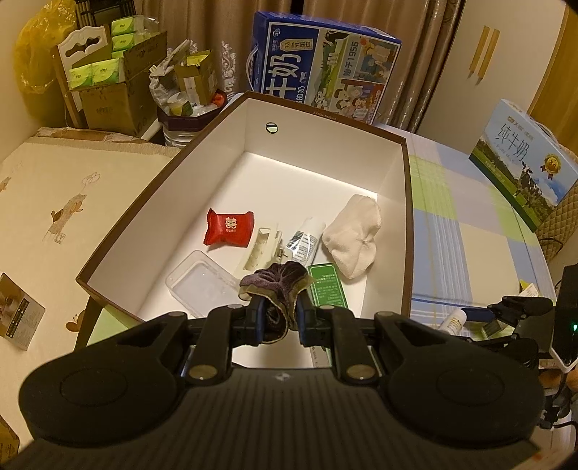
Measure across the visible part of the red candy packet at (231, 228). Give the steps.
Real span: about 5.6 cm
Edge pixels: (207, 226), (253, 230)
Apparent span = sqrt((253 - 207)^2 + (230 - 226)^2) = 46 px
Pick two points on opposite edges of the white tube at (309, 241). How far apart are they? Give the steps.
Real span: about 3.2 cm
Edge pixels: (294, 234), (318, 245)
Apparent span = sqrt((318 - 294)^2 + (245 - 234)^2) = 26 px
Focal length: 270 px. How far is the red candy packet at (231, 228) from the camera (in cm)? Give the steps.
Depth = focal length * real span / apparent span = 270 * 5.6 / 46 = 32.9 cm
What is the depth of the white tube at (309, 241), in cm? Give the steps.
Depth = focal length * real span / apparent span = 270 * 3.2 / 26 = 33.2 cm
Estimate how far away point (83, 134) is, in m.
0.892
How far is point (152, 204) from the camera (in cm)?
23.7
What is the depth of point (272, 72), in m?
0.415
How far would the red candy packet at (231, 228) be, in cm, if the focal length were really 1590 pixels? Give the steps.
Depth = focal length * real span / apparent span = 1590 * 5.6 / 46 = 193.6 cm
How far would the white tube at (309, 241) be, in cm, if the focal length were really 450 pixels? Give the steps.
Depth = focal length * real span / apparent span = 450 * 3.2 / 26 = 55.4 cm
